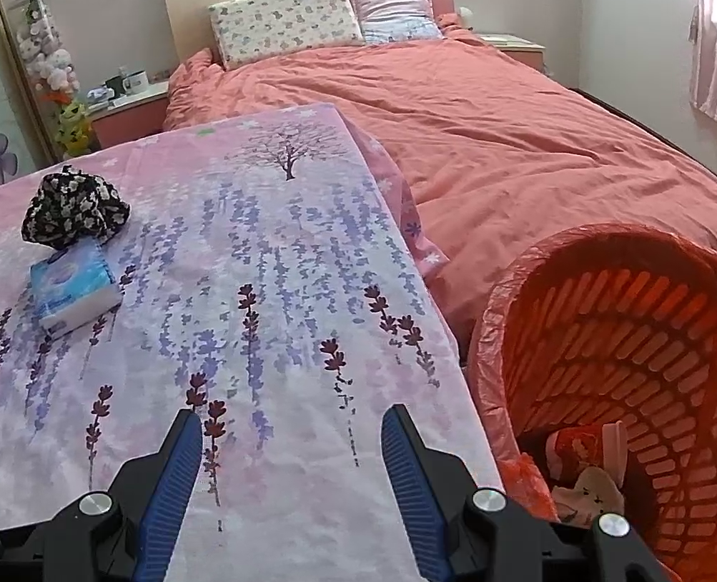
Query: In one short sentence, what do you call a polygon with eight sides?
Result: A polygon with eight sides is called an octagon.
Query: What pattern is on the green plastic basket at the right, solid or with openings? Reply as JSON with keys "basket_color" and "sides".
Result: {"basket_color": "red, not green", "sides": "with openings"}
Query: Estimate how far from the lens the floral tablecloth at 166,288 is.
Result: 24.1 centimeters
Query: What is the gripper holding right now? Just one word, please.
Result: Nothing
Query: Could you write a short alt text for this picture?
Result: A robot gripper reaches over a table with a lavender-print cover in a bedroom.
